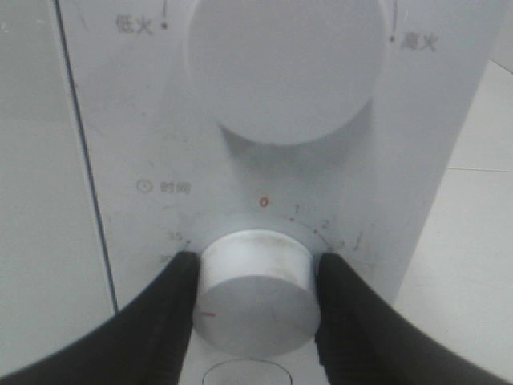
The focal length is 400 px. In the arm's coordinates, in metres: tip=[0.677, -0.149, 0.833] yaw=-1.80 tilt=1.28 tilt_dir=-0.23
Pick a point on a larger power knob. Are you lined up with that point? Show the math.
Larger power knob: pixel (280, 65)
Where the gripper would land if lowered straight down: (257, 282)
Gap right in the picture ≈ 0.004 m
Gap up in the picture ≈ -0.006 m, ignoring height (the point only appears above the landing spot because of the viewpoint)
Picture right, in the arm's axes = (cos(yaw), sin(yaw)) = (cos(-1.80), sin(-1.80)) = (-0.227, -0.974)
Picture up, in the arm's axes = (-sin(yaw), cos(yaw)) = (0.974, -0.227)
Move = gap right * picture right + gap up * picture up = 0.004 * (-0.227, -0.974) + (-0.006) * (0.974, -0.227) = (-0.007, -0.003) m
Goal = tip + move = (0.677, -0.149) + (-0.007, -0.003) = (0.670, -0.152) m
Length of the move = sqrt((-0.007)^2 + (-0.003)^2) = 0.008 m
Lined up (within 0.02 m)? 0.008 < 0.02, so yes
